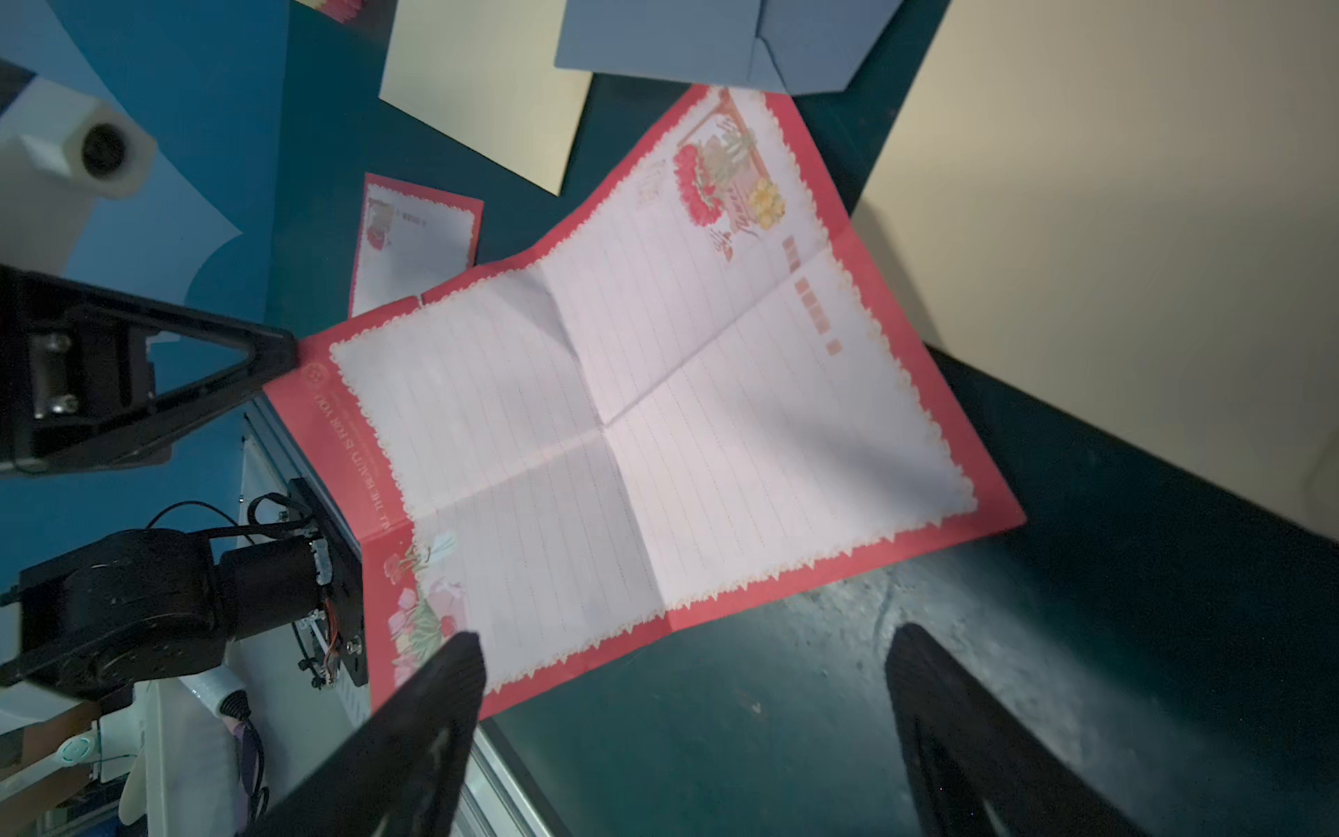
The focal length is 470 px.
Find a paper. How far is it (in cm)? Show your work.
Position in the image: (653, 428)
Edge pixels: (560, 225), (702, 621)
Apparent size = √((702 - 560)² + (621 - 225)²) = 421 px
Actual size ≈ 17.0 cm
Depth = focal length × actual size / apparent size = 470 × 17.0 / 421 = 19.0 cm
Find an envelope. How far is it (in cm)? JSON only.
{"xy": [792, 47], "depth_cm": 15.1}
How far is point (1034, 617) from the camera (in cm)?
11.7
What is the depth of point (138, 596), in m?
0.30
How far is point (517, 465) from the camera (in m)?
0.22
